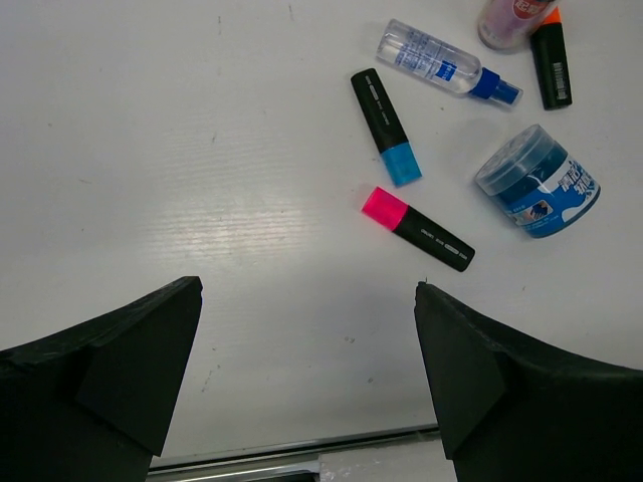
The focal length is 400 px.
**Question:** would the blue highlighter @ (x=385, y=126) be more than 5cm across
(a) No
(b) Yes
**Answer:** (a)

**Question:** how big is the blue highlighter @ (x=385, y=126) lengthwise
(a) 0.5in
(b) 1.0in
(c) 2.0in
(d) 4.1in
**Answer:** (d)

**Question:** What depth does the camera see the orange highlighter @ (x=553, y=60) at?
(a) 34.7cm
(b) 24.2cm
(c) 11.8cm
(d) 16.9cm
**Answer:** (a)

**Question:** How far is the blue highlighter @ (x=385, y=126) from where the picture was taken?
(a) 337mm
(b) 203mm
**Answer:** (a)

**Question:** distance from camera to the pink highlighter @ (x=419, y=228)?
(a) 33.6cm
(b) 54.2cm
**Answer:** (a)

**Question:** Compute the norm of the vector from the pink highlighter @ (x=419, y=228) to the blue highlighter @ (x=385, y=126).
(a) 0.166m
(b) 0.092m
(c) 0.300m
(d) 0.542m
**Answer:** (b)

